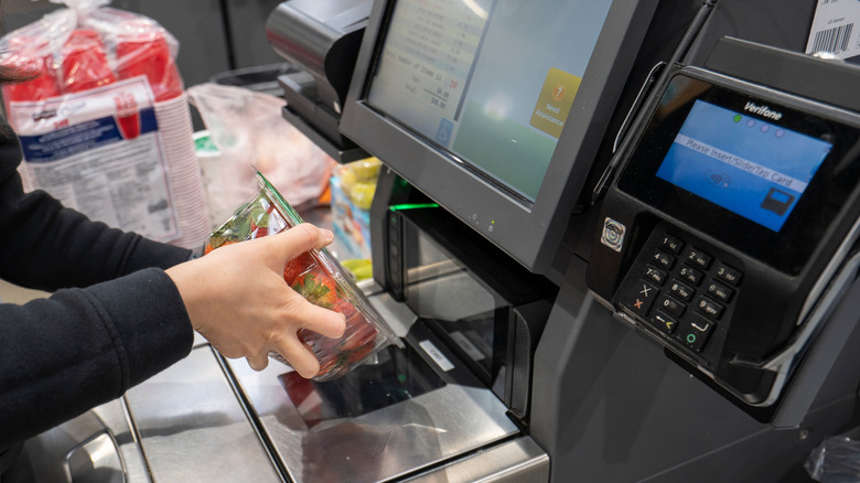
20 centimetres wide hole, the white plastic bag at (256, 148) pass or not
No
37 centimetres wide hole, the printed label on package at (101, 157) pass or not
Yes
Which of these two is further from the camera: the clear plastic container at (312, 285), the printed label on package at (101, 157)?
The printed label on package
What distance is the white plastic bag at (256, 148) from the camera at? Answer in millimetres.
Approx. 1486 millimetres
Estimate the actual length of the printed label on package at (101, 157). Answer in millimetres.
Approx. 269 millimetres
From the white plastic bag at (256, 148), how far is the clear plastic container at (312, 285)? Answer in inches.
Approx. 31.2 inches
